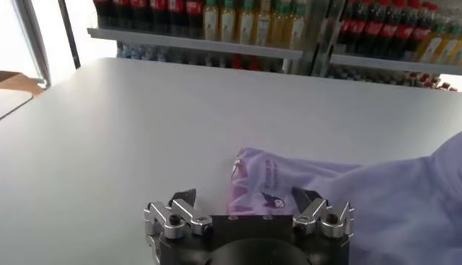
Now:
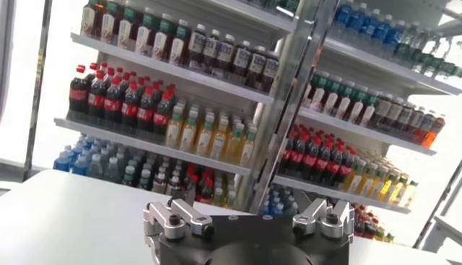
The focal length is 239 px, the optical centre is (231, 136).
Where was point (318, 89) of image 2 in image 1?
out of view
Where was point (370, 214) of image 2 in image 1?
[446, 85]
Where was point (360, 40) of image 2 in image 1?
out of view
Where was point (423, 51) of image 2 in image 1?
out of view
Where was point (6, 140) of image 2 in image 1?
[56, 72]
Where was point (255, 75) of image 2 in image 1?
out of view
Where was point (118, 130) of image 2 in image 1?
[152, 31]
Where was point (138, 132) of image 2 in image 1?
[174, 29]
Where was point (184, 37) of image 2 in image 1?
out of view
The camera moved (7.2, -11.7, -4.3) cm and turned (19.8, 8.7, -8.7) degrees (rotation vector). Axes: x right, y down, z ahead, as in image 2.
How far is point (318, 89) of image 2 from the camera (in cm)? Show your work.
Match in image 1: out of view, so can't triangulate
Depth ≈ 114.3 cm
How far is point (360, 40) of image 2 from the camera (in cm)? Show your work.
Match in image 1: out of view, so can't triangulate
Depth ≈ 115.9 cm
